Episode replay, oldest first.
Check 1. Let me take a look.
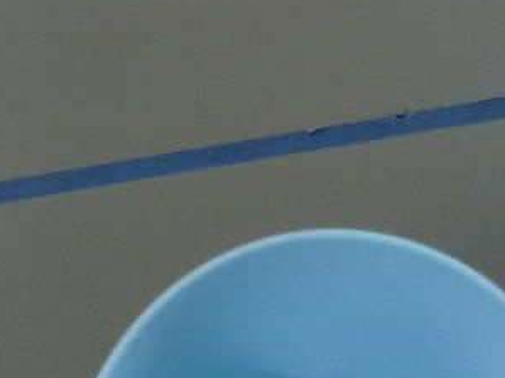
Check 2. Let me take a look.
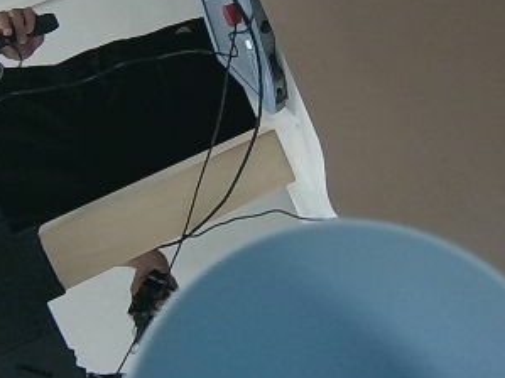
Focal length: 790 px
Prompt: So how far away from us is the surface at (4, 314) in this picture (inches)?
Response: approximately 47.2 inches

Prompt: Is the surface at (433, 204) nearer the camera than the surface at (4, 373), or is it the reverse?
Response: the surface at (433, 204)

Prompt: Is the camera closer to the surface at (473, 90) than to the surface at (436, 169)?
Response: yes

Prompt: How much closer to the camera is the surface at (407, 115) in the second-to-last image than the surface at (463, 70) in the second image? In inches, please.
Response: 3.5 inches

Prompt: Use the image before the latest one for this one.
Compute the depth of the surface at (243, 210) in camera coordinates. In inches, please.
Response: approximately 9.9 inches

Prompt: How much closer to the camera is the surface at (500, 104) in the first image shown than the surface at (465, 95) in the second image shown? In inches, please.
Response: 3.9 inches

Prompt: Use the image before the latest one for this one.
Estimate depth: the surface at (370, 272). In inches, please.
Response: approximately 5.6 inches

